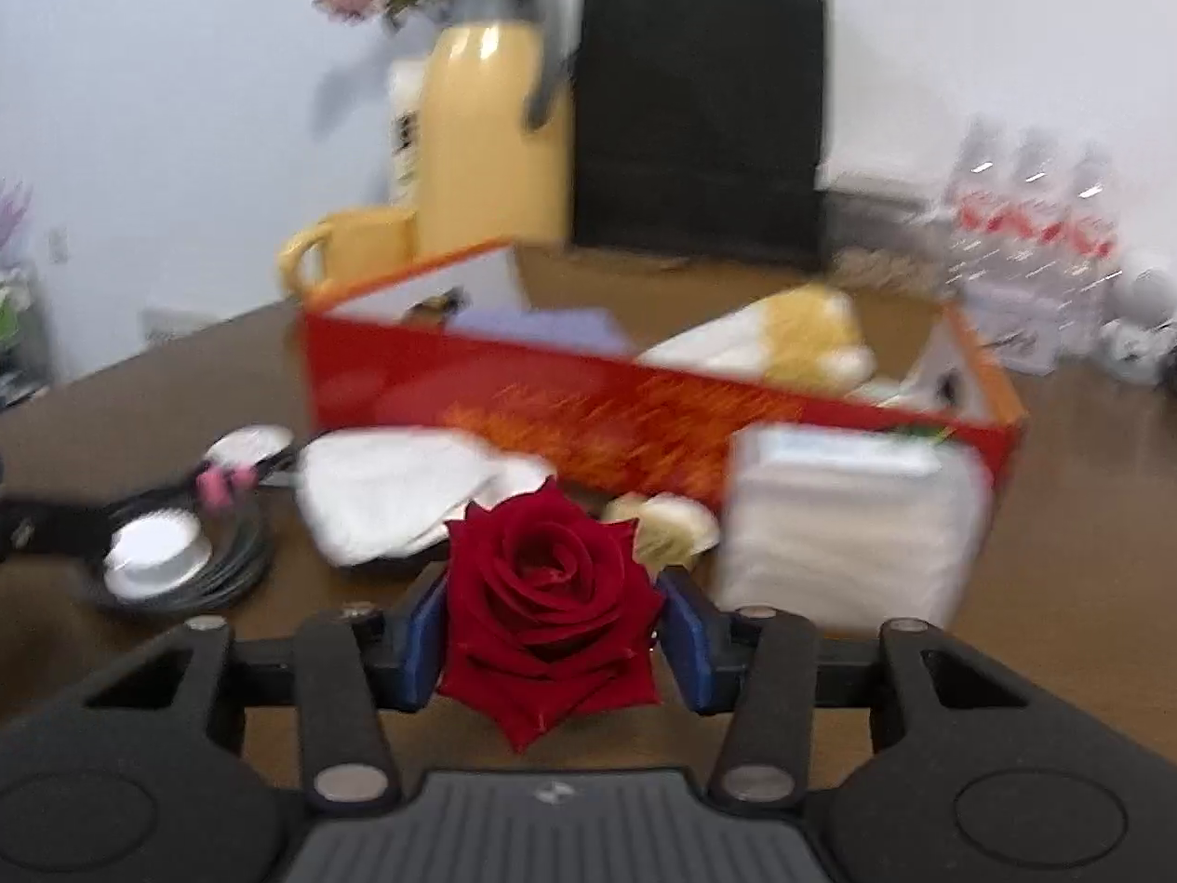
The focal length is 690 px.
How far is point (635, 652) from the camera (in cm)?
12.0
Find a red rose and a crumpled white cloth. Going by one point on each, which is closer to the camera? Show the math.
Red rose: pixel (548, 602), depth ≈ 11.4 cm
Crumpled white cloth: pixel (408, 490), depth ≈ 26.2 cm
Comparison: 11.4 < 26.2
Closer to the camera: red rose
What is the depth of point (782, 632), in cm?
9.0
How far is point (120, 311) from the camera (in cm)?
125.8
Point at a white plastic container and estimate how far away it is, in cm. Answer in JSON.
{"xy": [850, 523], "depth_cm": 20.6}
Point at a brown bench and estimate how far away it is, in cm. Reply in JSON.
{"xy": [1116, 583], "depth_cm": 23.4}
